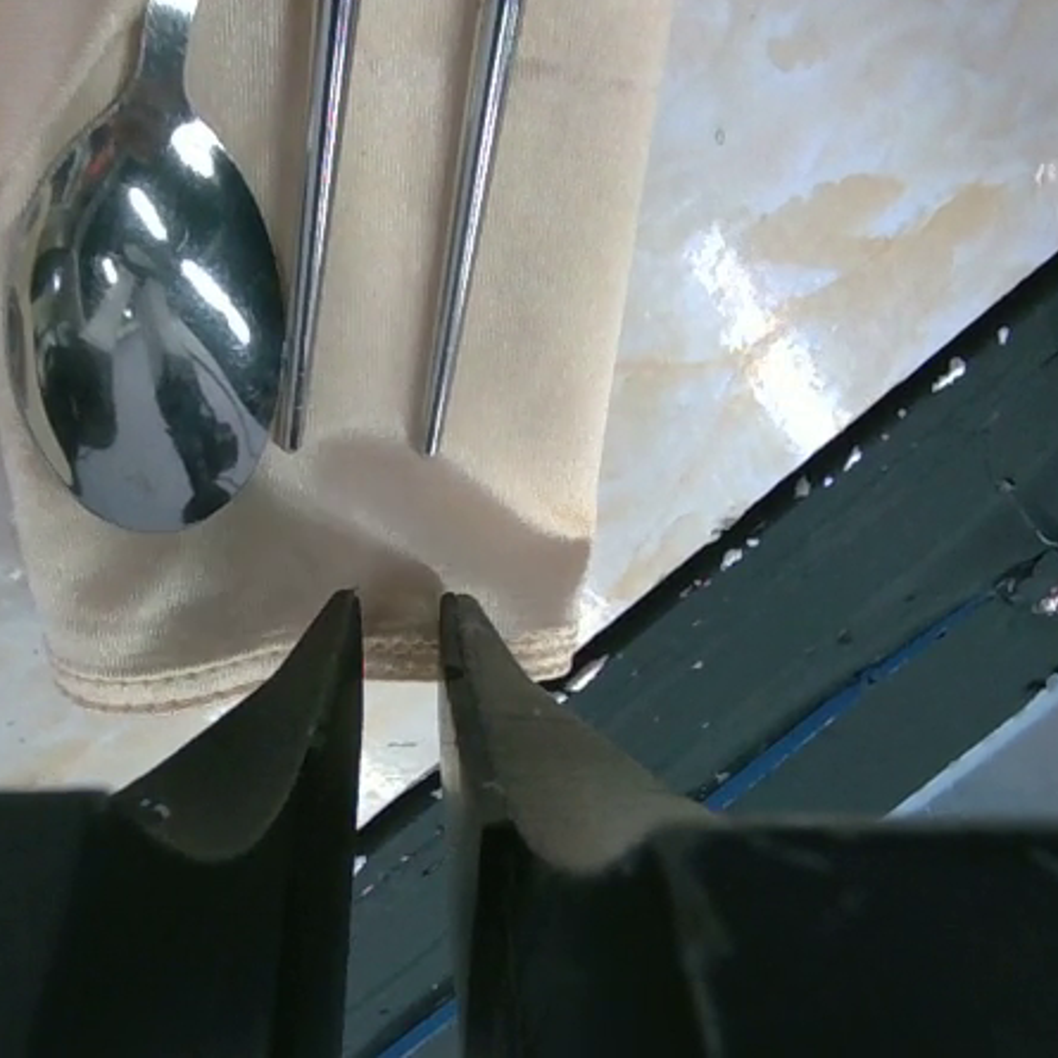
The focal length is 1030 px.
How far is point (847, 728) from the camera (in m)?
0.242
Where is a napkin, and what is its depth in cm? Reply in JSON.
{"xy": [519, 429], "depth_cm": 16.0}
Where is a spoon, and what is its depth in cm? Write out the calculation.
Pixel: (143, 334)
Edges: (10, 279), (263, 220)
Apparent size = √((263 - 10)² + (279 - 220)²) = 260 px
Physical size ≈ 3.1 cm
Distance from the camera = focal length · physical size / apparent size = 1030 · 3.1 / 260 = 12.3 cm
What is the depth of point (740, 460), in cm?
19.0
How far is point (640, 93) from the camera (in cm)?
14.3
